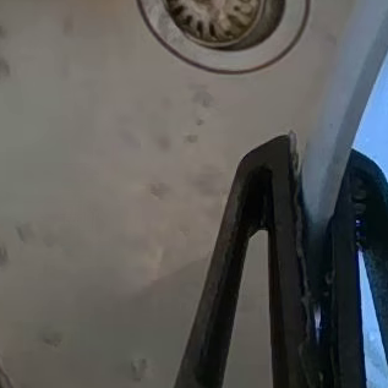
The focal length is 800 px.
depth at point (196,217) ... 50 centimeters.
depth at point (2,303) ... 46 centimeters.
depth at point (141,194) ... 50 centimeters.
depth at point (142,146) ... 50 centimeters.
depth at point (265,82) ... 53 centimeters.
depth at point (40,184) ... 48 centimeters.
